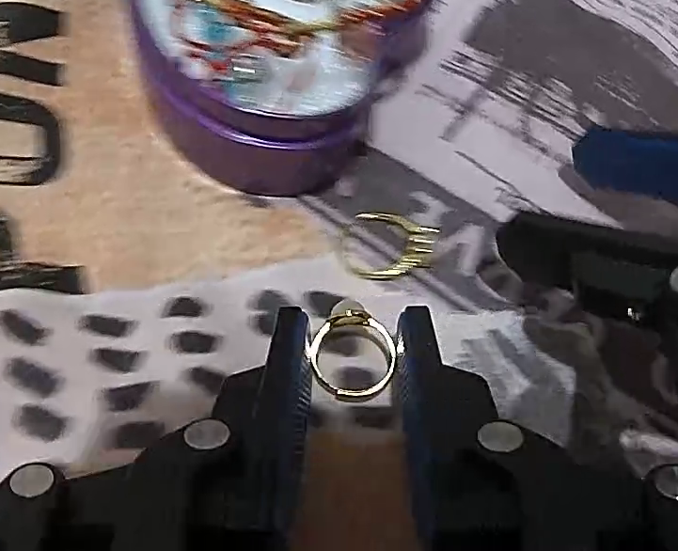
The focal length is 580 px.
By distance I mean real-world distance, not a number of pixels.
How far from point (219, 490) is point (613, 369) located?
0.11 metres

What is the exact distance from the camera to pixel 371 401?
0.430ft

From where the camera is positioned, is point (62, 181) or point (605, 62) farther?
point (605, 62)

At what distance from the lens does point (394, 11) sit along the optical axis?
0.477 feet

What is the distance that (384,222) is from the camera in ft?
0.51

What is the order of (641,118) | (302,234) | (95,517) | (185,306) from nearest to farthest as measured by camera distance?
(95,517)
(185,306)
(302,234)
(641,118)

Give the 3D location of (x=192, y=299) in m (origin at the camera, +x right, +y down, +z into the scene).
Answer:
(-0.035, 0.006, 0.134)

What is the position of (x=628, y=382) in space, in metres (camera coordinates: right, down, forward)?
(0.075, 0.030, 0.136)

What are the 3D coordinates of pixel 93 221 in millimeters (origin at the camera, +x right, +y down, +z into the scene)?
(-62, -12, 137)

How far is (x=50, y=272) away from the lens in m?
0.12

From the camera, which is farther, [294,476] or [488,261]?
[488,261]

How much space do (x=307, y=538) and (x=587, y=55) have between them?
18.2cm

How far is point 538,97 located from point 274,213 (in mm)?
95

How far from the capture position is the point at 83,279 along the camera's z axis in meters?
0.13

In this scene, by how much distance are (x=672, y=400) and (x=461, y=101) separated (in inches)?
4.36

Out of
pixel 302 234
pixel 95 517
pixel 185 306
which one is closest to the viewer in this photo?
pixel 95 517

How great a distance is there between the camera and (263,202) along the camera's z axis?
6.13 inches

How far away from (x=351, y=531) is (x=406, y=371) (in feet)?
0.11

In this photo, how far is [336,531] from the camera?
3.99 inches

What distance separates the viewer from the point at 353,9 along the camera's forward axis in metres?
0.15

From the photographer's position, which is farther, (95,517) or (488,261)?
(488,261)

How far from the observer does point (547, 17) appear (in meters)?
0.19

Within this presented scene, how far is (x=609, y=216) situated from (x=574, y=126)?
0.03 metres
